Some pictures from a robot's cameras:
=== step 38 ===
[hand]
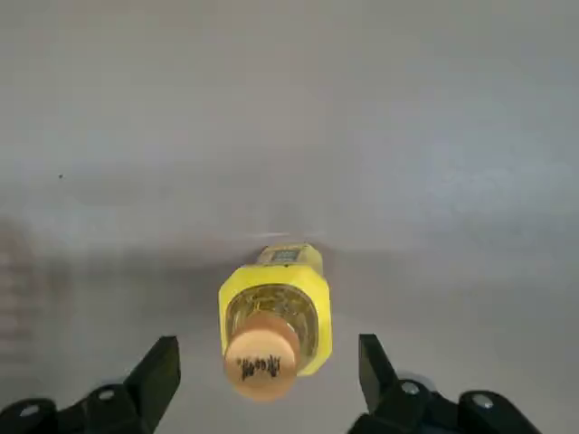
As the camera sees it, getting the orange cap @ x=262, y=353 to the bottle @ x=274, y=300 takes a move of 0 centimetres to the right, 1 centimetre up and 3 centimetres forward.
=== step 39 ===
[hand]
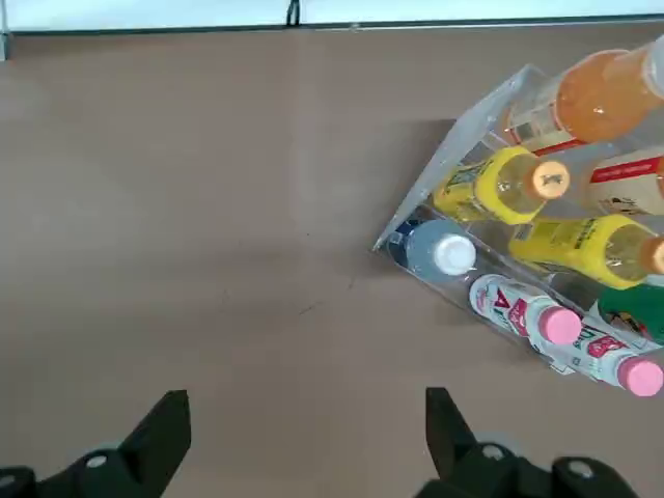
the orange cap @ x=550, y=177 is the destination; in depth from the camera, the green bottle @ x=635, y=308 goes closer
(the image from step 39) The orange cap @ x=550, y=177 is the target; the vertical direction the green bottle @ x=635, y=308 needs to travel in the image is up.
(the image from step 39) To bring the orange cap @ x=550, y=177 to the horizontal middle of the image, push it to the left.
